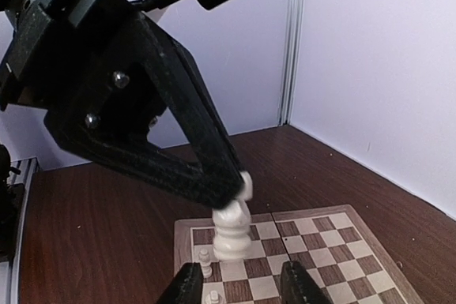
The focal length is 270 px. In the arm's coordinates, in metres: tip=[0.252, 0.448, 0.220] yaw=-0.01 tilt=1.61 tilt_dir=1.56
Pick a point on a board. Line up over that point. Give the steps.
Board: at (329, 239)
Spot straight below the gripper: below the picture
Offset right in the picture: about 0.134 m
Offset up in the picture: about 0.198 m
Picture right, in the arm's axes = (cos(yaw), sin(yaw)) = (cos(-0.01), sin(-0.01)) = (1.000, -0.010)
Picture up, in the arm's axes = (-sin(yaw), cos(yaw)) = (0.010, 1.000)
Move = offset right * picture right + offset up * picture up = 0.134 * (1.000, -0.010) + 0.198 * (0.010, 1.000) = (0.136, 0.197) m
Goal = tip + move = (0.252, 0.448) + (0.136, 0.197) = (0.388, 0.645) m
Distance to move = sqrt(0.136^2 + 0.197^2) = 0.239 m
Lined up before moving (within 0.02 m)? 0.239 >= 0.02, so no
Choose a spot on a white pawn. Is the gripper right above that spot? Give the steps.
White pawn: at (213, 298)
Spot straight below the gripper: below the picture
Offset right in the picture: about -0.018 m
Offset up in the picture: about 0.069 m
Picture right, in the arm's axes = (cos(yaw), sin(yaw)) = (cos(-0.01), sin(-0.01)) = (1.000, -0.010)
Picture up, in the arm's axes = (-sin(yaw), cos(yaw)) = (0.010, 1.000)
Move = offset right * picture right + offset up * picture up = -0.018 * (1.000, -0.010) + 0.069 * (0.010, 1.000) = (-0.017, 0.069) m
Goal = tip + move = (0.252, 0.448) + (-0.017, 0.069) = (0.235, 0.517) m
Distance to move = sqrt((-0.017)^2 + 0.069^2) = 0.071 m
Lined up (within 0.02 m)? 0.071 >= 0.02, so no
